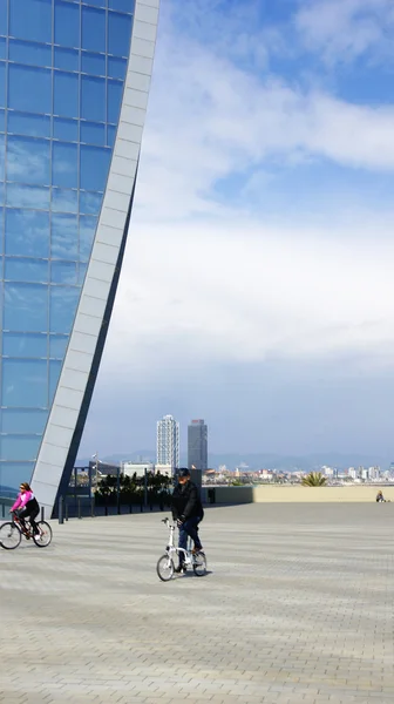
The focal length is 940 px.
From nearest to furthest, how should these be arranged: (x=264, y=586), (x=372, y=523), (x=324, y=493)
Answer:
(x=264, y=586), (x=372, y=523), (x=324, y=493)

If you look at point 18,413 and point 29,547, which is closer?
point 29,547

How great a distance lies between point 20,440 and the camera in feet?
121

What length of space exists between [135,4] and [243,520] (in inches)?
892

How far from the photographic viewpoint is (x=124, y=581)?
50.5 ft

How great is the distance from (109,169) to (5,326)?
26.4 ft

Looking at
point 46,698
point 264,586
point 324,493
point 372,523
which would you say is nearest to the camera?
point 46,698

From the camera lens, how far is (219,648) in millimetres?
9672

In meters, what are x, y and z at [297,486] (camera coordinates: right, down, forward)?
(6.88, 9.21, 64.38)

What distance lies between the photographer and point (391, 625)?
36.5ft

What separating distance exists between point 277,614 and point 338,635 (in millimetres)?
1601

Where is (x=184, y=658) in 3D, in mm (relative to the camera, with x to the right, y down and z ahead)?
(-120, 2979, 9117)

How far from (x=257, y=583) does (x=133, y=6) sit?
32.3 m

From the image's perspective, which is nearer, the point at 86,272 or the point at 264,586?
the point at 264,586

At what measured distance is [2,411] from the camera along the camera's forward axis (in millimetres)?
36812

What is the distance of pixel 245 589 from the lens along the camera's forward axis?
14.3 metres

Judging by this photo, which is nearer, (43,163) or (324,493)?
(43,163)

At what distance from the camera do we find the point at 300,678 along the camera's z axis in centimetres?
829

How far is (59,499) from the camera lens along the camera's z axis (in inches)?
1430

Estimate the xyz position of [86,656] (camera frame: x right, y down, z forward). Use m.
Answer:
(-1.09, 3.00, 9.27)

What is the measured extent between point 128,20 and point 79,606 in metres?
33.5

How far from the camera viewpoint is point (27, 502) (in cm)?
2181

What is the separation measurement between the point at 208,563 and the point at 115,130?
25906mm
